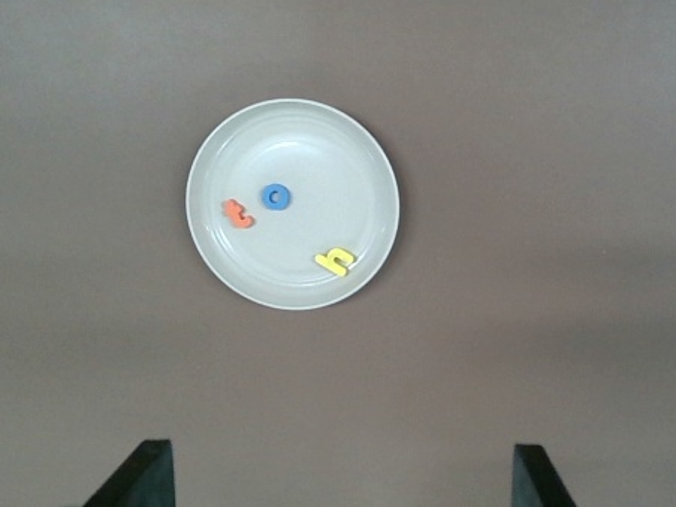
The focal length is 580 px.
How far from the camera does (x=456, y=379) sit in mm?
595

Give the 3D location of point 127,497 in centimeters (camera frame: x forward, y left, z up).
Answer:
(12.8, 4.5, -5.2)

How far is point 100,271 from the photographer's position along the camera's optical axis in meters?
0.605

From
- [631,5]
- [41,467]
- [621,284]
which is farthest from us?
[41,467]

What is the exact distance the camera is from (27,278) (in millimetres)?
614

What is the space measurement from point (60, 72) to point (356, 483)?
51.2cm

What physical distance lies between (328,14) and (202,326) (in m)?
0.331

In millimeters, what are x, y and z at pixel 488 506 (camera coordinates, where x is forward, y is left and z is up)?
(625, -166, -278)

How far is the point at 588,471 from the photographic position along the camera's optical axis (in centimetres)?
60.4

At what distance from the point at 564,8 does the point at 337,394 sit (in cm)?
43.6

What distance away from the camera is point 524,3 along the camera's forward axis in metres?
0.506

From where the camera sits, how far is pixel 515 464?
14.2 cm

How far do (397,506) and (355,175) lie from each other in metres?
0.366

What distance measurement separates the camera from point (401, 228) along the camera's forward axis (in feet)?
1.851

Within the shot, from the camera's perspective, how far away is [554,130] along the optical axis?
528 mm

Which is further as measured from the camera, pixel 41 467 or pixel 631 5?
pixel 41 467

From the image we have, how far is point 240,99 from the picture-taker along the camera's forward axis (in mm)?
551

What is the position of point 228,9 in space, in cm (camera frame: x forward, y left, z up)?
(53.3, 9.9, 22.3)

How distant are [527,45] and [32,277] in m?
0.538

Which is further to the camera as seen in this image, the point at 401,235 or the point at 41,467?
the point at 41,467

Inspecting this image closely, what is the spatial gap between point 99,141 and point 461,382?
43.2 cm

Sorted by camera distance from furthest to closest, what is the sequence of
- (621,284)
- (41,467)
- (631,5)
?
(41,467) > (621,284) > (631,5)
